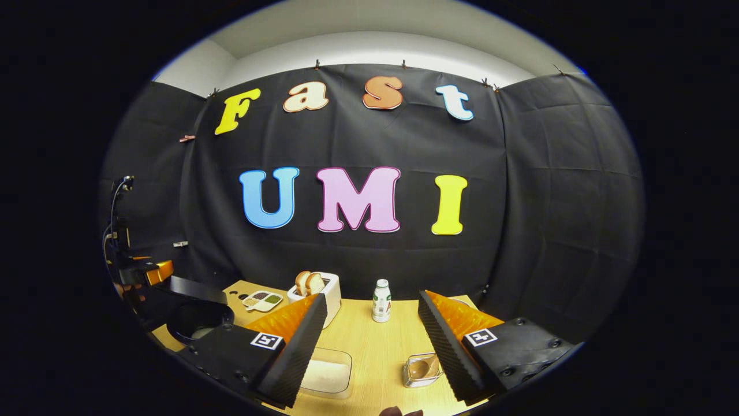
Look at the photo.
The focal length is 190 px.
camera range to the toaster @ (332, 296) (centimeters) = 57.7
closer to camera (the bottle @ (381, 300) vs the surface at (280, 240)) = bottle @ (381, 300)
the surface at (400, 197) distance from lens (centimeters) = 79.6
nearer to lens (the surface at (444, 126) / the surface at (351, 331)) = surface at (351, 331)
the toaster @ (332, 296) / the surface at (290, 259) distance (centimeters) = 34.7
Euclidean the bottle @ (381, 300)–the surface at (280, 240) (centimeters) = 55.8
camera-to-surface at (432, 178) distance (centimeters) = 79.3
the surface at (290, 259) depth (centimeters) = 80.8
